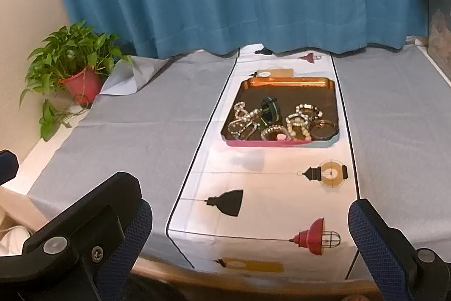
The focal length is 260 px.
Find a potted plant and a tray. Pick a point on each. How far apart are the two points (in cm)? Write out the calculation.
Potted plant: pixel (74, 58), depth: about 72.3 cm
Tray: pixel (291, 91), depth: about 68.0 cm
Difference in the image plane: about 71.6 cm
Depth difference = 72.3 - 68.0 = 4.3 cm
Total distance = sqrt(difference in the image plane^2 + depth difference^2) = sqrt(71.6^2 + 4.3^2) = 71.7 cm
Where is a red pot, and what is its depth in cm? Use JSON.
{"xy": [84, 85], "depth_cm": 76.5}
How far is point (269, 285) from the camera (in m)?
0.640
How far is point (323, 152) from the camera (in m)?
0.493
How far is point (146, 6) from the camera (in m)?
0.800
